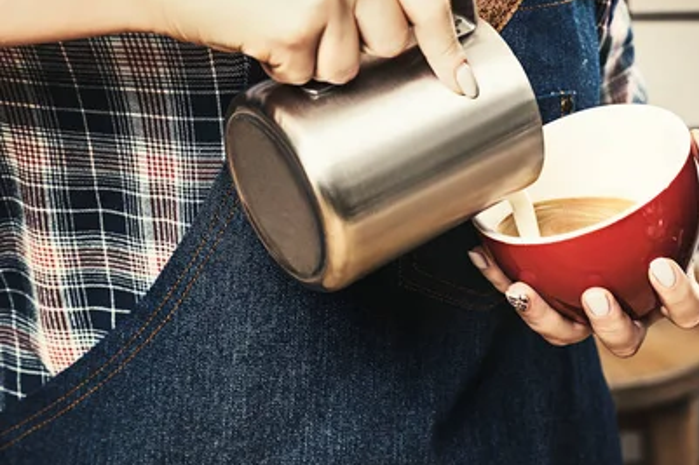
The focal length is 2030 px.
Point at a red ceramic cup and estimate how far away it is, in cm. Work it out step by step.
Location: (623, 237)
Opposite edges: (537, 291), (680, 121)
Size in pixels = √((680 − 537)² + (291 − 121)²) = 222 px
True size ≈ 8.3 cm
Depth = focal length × true size ÷ size in pixels = 2030 × 8.3 ÷ 222 = 75.9 cm
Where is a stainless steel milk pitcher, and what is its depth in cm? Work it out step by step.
Location: (384, 154)
Opposite edges: (248, 216), (530, 87)
Size in pixels = √((530 − 248)² + (216 − 87)²) = 310 px
True size ≈ 10.3 cm
Depth = focal length × true size ÷ size in pixels = 2030 × 10.3 ÷ 310 = 67.4 cm
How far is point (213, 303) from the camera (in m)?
0.742
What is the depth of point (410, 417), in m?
0.772
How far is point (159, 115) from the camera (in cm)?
74.0
